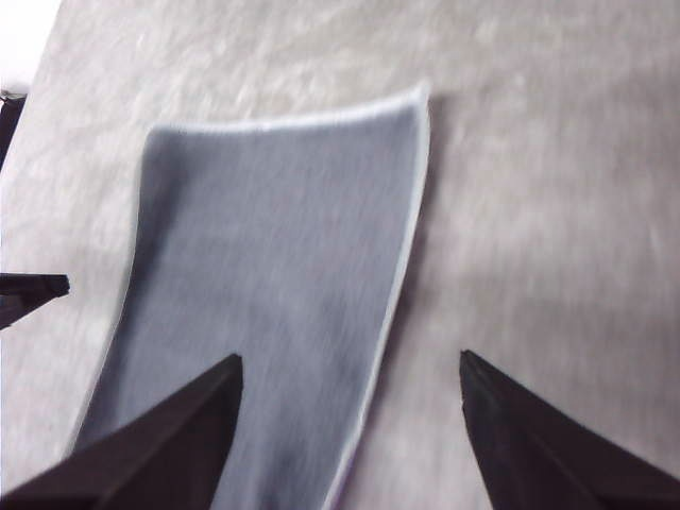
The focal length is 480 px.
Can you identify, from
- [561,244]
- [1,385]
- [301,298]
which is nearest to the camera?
[561,244]

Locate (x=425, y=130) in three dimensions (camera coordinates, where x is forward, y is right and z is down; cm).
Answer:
(21.1, 3.4, -5.4)

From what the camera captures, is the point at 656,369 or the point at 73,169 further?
the point at 73,169

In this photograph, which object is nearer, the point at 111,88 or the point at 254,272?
the point at 254,272

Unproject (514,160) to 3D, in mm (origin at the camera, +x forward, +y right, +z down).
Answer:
(179, 62, -35)

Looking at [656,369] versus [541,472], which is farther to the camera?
[656,369]

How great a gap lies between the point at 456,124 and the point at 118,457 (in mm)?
172

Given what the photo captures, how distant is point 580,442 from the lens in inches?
3.18

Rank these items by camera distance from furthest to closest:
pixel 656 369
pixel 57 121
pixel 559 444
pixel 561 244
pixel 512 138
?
1. pixel 57 121
2. pixel 512 138
3. pixel 561 244
4. pixel 656 369
5. pixel 559 444

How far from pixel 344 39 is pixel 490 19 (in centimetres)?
9.1

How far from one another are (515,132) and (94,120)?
19.21 inches

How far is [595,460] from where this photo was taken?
75mm

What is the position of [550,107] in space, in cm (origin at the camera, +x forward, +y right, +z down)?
(17.6, 7.3, -5.3)

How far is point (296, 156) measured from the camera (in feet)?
0.877

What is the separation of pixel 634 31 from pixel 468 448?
0.499 ft

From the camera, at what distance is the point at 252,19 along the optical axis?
0.345 meters

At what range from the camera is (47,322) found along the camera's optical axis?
45.0 centimetres

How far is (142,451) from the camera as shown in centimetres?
7.9

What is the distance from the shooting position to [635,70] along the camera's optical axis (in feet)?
0.522

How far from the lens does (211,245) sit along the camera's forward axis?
301mm

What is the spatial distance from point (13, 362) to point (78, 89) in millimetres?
332

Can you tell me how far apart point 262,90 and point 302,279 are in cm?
14.2

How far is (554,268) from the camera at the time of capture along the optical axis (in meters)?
0.159
